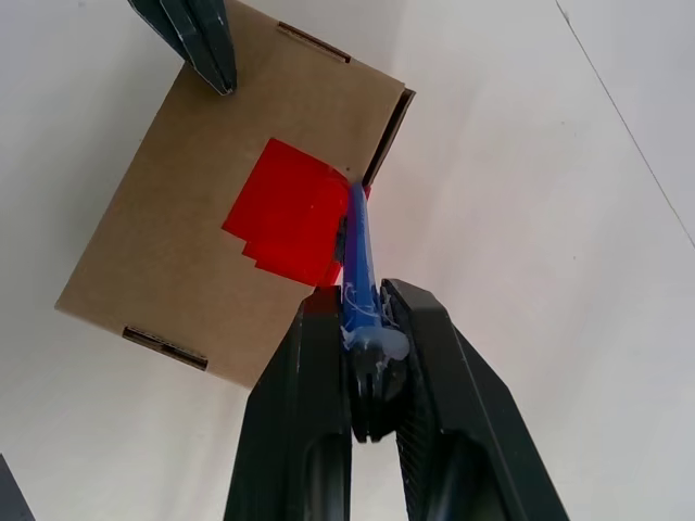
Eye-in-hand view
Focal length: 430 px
**Which object, the spot at (250, 261) or the spot at (456, 345), has more distance to the camera?**
the spot at (250, 261)

**Measure how far the spot at (250, 261) and the spot at (330, 124) are from each other.**
about 2.3 inches

**camera to the spot at (330, 124) distance pls**
about 6.1 inches

**What's the distance between the spot at (172, 118) and the spot at (236, 161)?**
about 1.0 inches

**what depth is the spot at (84, 261) at**
about 5.3 inches

**Please tell me the depth of the spot at (172, 118) as seen from the camera.**
about 5.8 inches

